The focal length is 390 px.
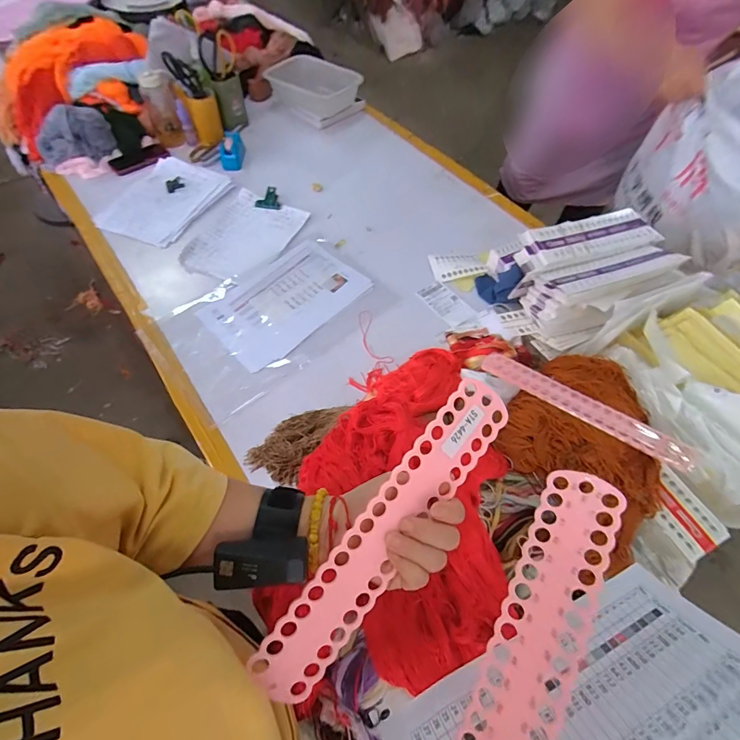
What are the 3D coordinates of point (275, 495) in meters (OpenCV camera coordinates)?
(-0.084, 0.111, 0.335)

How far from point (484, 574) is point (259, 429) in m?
0.440

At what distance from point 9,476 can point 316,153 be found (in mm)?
1209

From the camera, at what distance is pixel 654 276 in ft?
2.478

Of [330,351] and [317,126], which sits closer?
[330,351]

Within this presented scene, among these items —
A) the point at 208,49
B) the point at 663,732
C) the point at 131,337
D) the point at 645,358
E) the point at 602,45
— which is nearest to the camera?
the point at 663,732

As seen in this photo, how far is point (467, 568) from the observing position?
0.439 meters

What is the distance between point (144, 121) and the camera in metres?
1.143

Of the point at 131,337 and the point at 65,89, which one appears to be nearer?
the point at 65,89

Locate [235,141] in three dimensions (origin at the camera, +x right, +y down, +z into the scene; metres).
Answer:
(-0.384, -0.647, 1.102)

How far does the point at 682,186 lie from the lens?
93.8cm

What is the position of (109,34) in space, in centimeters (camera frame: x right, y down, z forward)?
(-72.1, -92.7, 107.0)

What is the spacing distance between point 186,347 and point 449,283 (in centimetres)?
61.2

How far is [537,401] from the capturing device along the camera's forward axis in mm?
581

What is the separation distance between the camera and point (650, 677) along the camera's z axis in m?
0.319

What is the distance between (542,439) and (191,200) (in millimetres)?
1034

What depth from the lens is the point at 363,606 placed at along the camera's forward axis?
12.08 inches

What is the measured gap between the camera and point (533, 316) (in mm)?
775

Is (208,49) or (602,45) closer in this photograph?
(602,45)

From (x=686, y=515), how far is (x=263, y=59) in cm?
168.9

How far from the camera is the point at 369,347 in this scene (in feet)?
2.715

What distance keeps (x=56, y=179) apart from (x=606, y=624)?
4.946ft

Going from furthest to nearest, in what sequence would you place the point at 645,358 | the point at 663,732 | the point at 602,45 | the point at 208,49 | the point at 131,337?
the point at 131,337, the point at 208,49, the point at 602,45, the point at 645,358, the point at 663,732
